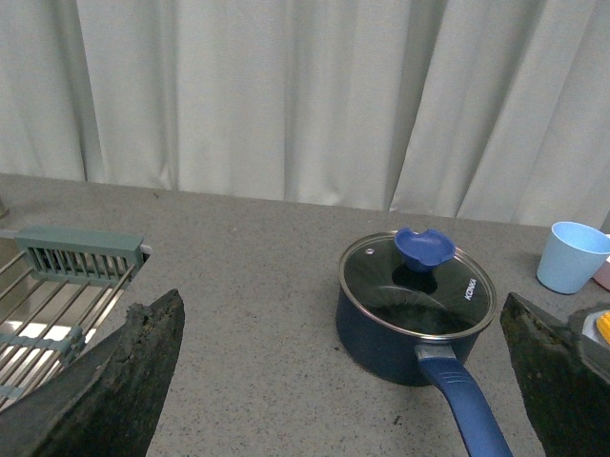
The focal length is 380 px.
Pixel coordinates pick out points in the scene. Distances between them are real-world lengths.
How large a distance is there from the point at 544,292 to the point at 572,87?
31.6 centimetres

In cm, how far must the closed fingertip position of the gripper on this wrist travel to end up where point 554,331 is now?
4.8

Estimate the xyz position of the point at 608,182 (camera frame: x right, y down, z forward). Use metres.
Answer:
(0.523, -0.090, 0.648)

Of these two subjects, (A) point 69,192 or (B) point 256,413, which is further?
(A) point 69,192

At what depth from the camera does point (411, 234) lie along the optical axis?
40.5 cm

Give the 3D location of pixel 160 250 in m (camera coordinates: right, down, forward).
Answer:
(-0.218, 0.024, 0.574)

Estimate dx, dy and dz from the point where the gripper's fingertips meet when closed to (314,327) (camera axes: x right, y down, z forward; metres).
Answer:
(0.001, 0.094, 0.359)

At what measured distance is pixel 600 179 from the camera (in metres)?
0.647

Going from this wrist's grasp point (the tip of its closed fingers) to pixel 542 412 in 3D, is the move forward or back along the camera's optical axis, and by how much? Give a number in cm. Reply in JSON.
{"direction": "back", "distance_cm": 1.8}

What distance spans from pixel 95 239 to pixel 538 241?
737mm

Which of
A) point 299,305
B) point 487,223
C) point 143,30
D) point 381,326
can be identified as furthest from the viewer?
point 487,223

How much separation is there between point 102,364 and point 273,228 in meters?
0.571

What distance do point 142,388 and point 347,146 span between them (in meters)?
0.601

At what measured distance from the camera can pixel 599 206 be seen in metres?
0.675

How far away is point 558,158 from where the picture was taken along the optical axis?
63.6cm

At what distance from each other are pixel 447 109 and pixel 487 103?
0.073m

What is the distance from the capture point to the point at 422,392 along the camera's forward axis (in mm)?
396

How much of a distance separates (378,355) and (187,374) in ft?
0.652

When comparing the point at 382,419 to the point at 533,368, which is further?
the point at 382,419

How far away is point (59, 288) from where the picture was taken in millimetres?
595

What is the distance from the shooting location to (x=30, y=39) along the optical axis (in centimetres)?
59.2

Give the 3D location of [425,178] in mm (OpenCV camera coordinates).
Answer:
(211, -98, 662)

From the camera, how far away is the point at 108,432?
68 millimetres

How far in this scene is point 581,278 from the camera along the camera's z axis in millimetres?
523

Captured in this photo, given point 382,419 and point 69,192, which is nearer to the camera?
point 382,419

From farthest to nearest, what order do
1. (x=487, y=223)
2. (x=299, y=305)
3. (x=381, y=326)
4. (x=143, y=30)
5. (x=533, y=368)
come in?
(x=487, y=223)
(x=143, y=30)
(x=299, y=305)
(x=381, y=326)
(x=533, y=368)

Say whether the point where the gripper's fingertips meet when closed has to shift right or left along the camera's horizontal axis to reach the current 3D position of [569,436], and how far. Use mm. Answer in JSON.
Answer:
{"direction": "right", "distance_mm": 43}
